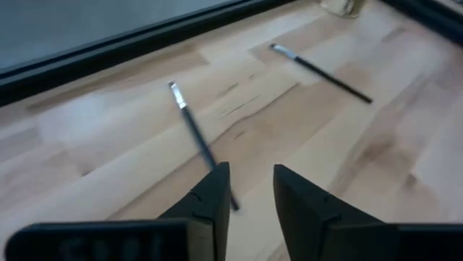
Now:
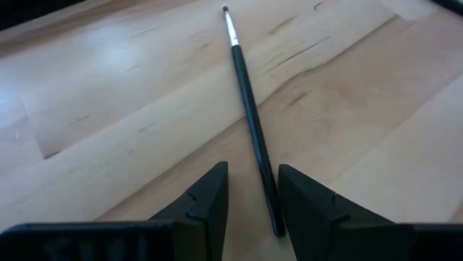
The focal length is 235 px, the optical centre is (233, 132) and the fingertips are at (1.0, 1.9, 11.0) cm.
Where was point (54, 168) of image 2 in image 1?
[88, 181]
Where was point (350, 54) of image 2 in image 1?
[271, 106]
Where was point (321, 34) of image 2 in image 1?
[253, 94]
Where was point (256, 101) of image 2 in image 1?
[211, 138]
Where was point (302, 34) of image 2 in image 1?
[242, 94]
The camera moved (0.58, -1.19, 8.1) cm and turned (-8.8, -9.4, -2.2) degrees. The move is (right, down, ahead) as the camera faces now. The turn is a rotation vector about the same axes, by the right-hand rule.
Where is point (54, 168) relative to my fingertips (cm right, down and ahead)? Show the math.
Match in image 1: (88, 181)
Lens distortion: small
With the camera's turn undone = (88, 181) rotated by (8.8, 9.4, 2.2) degrees = (138, 137)
Disparity in x = 138 − 54 = 84 px
Pixels from centre = 138 − 233 = -95 px
Depth = (focal length × move right − pixels from centre × move ahead) / disparity = (235 × 0.58 − (-95) × 8.1) / 84 = (136.3 − (-769.5)) / 84 = 905.8 / 84 = 10.8 cm
Right of the camera = (x − centre x) × depth / focal length = (54 − 233) × 10.8 / 235 = -8.2 cm
Down from the camera = (y − centre y) × depth / focal length = (168 − 132) × 10.8 / 235 = 1.7 cm
From the fingertips = (right, down, depth) − fingertips = (-8.2, 1.7, 10.8) − (1.0, 1.9, 11.0) = (-9.2, -0.2, -0.2) cm
Between the fingers? no
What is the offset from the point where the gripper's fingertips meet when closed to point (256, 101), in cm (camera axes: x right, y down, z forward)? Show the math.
Match in image 1: (211, 138)
Lens distortion: small
With the camera's turn undone = (211, 138) rotated by (8.8, 9.4, 2.2) degrees = (250, 102)
Disparity in x = 250 − 256 = -6 px, too small to triangulate
Estimated depth ≈ 12.6 cm
Right of the camera = (x − centre x) × depth / focal length = (256 − 233) × 12.6 / 235 = 1.2 cm
Down from the camera = (y − centre y) × depth / focal length = (101 − 132) × 12.6 / 235 = -1.7 cm
From the fingertips = (right, down, depth) − fingertips = (1.2, -1.7, 12.6) − (1.0, 1.9, 11.0) = (0.2, -3.6, 1.6) cm
Between the fingers? no
